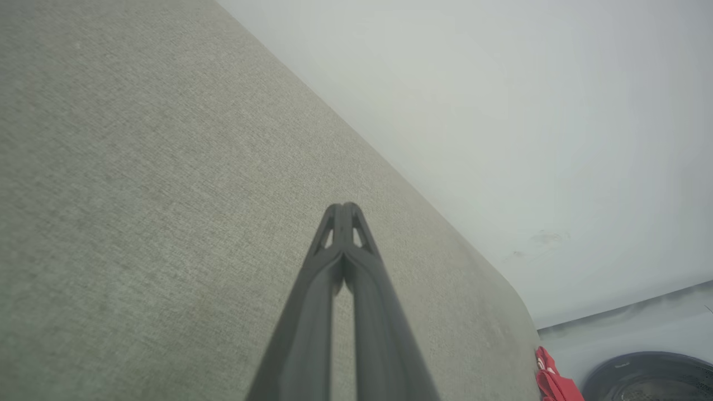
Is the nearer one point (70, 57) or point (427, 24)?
point (70, 57)

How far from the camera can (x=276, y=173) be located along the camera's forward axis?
0.819 ft

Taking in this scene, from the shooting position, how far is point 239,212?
7.98 inches

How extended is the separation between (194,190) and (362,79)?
0.479 meters

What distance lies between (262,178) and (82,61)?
0.145 meters

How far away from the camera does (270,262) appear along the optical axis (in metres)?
0.201

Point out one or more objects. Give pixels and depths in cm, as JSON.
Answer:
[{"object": "small red scrap", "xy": [549, 379], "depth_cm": 44.9}]

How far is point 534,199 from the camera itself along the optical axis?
0.728 m

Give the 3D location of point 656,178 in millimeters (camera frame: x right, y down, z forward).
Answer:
(756, -53, 656)

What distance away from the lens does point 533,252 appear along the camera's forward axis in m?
0.855

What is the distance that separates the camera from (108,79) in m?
0.179

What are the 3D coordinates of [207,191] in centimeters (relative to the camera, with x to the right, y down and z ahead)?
(-10.5, -0.6, 19.2)

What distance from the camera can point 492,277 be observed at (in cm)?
55.1

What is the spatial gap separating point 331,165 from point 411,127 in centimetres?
37.0

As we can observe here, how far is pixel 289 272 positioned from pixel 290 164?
111 millimetres

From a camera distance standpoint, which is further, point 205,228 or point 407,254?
point 407,254

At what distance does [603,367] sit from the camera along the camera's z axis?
879 millimetres

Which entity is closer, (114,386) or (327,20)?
(114,386)
